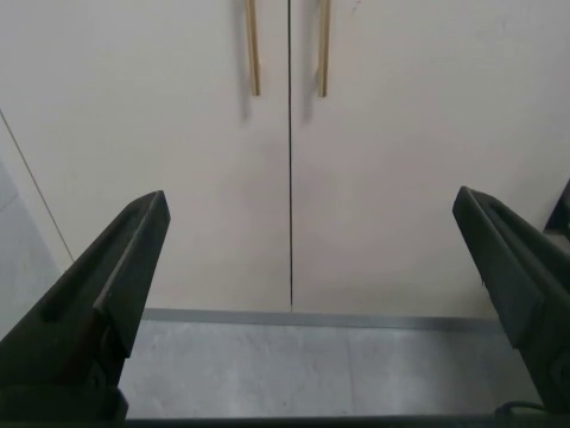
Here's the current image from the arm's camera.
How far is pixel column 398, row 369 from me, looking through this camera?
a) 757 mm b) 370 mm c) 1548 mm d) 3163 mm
a)
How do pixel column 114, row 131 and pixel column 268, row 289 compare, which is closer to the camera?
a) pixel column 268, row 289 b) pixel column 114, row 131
b)
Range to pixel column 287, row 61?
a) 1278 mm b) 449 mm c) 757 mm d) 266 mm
b)
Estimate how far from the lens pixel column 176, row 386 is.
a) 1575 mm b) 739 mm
b)
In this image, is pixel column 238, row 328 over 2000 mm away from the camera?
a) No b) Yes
a)
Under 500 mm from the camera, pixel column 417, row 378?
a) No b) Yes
a)
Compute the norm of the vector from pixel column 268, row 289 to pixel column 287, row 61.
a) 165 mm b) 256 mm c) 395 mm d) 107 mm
c)
